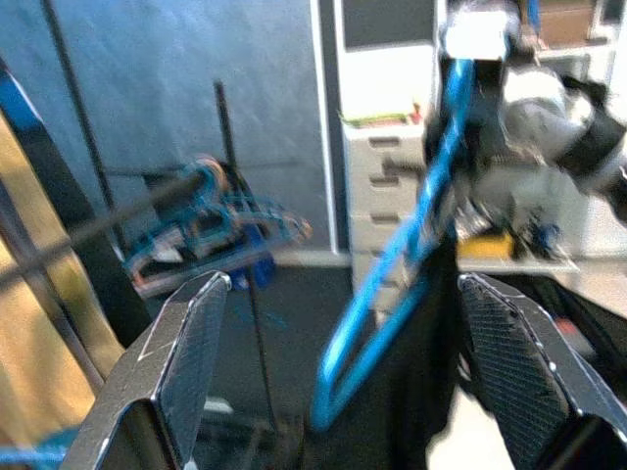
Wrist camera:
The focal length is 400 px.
**Assess if the surface at (109, 320) is at a larger distance from the camera than the surface at (43, 198). Answer yes or no.**
yes

**Check whether the surface at (583, 454) lies at a greater depth than the surface at (6, 286). Answer yes or no.**
no

**What's the camera depth reading for the surface at (515, 455)? Roughly is fine.**
8 centimetres

**Can you tell how far the surface at (10, 177) is from the camera? Roughly is fine.**
36 centimetres

